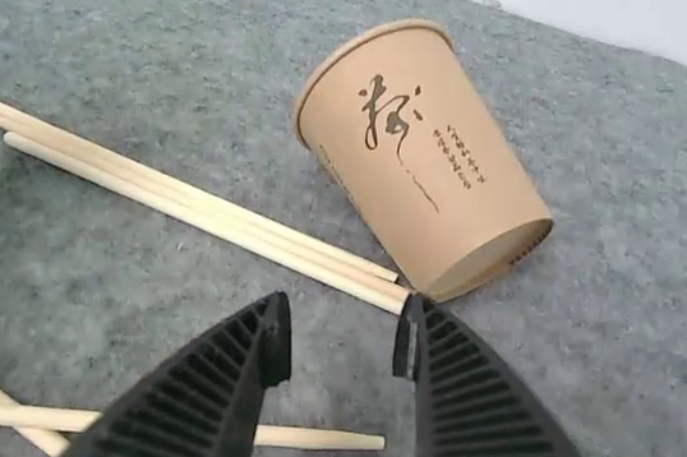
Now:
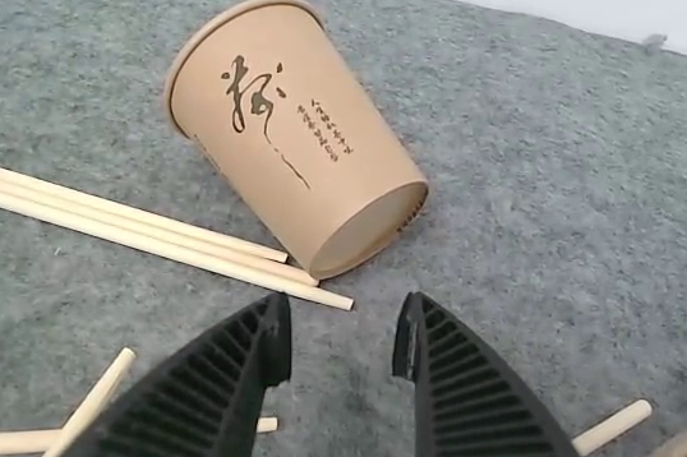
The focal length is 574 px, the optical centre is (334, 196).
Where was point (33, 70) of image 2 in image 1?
[162, 69]
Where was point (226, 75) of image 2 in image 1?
[364, 93]
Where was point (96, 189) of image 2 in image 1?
[216, 189]
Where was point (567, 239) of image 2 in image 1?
[683, 292]
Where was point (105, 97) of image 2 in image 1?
[226, 101]
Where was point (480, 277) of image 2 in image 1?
[591, 321]
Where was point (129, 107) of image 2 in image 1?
[248, 112]
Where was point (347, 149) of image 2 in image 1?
[481, 178]
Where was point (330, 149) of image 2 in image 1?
[463, 176]
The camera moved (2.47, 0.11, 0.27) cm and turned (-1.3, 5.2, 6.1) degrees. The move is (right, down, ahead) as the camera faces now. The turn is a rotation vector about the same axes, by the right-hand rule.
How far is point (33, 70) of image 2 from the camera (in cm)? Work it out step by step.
Match in image 1: (162, 69)
Lens distortion: small
Corrected for the turn = (162, 69) rotated by (1.3, -5.2, -6.1) degrees = (89, 73)
Disparity in x = 89 − 33 = 56 px
Pixels from centre = 89 − 334 = -245 px
Depth = (focal length × move right − pixels from centre × move ahead) ÷ disparity = (574 × 2.47 − (-245) × 0.27) ÷ 56 = (1417.78 − (-66.15)) ÷ 56 = 1483.93 ÷ 56 = 26.5 cm
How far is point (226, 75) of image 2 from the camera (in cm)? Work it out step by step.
Match in image 1: (364, 93)
Lens distortion: small
Corrected for the turn = (364, 93) rotated by (1.3, -5.2, -6.1) degrees = (300, 80)
Disparity in x = 300 − 226 = 74 px
Pixels from centre = 300 − 334 = -34 px
Depth = (focal length × move right − pixels from centre × move ahead) ÷ disparity = (574 × 2.47 − (-34) × 0.27) ÷ 74 = (1417.78 − (-9.18)) ÷ 74 = 1426.96 ÷ 74 = 19.3 cm
